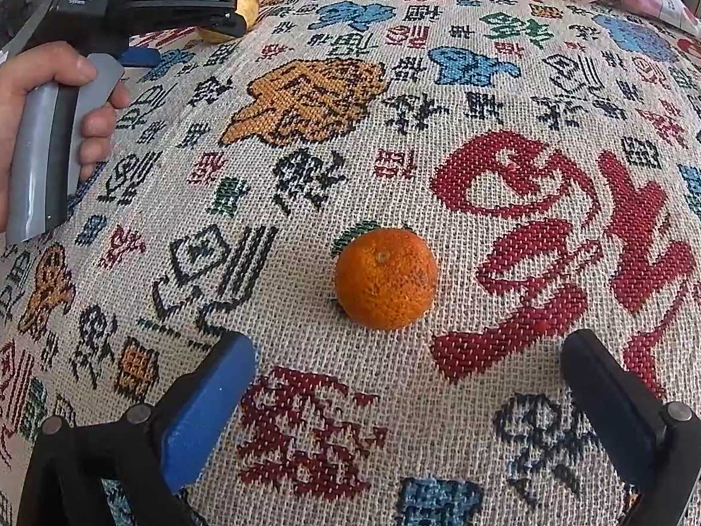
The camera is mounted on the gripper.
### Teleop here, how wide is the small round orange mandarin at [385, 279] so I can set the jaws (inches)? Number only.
1.2

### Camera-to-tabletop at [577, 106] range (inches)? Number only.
7.1

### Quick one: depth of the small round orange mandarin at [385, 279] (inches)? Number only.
4.0

